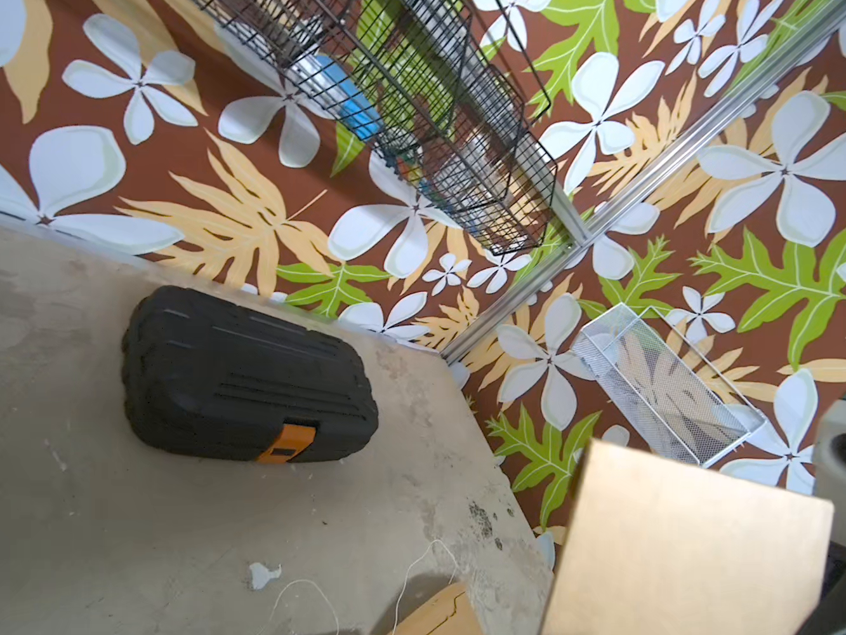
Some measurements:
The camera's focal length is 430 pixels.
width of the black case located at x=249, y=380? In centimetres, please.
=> 14.5 cm
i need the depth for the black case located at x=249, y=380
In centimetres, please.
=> 38.1 cm
